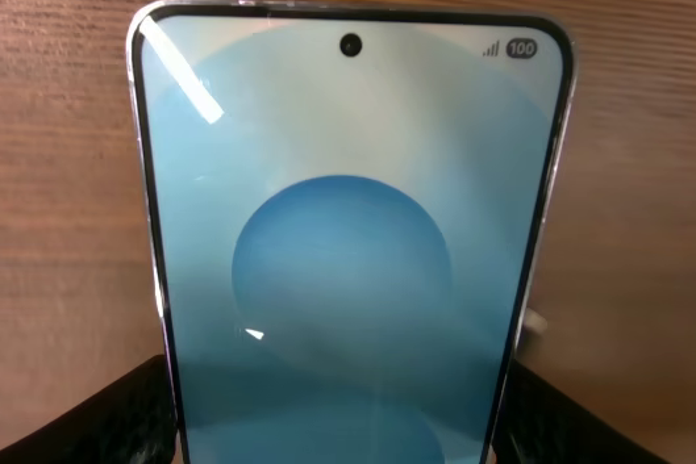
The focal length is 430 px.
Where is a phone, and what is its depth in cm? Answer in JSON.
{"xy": [350, 126], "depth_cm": 7.2}
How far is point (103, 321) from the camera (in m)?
0.141
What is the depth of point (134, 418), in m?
0.077
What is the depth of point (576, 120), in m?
0.130
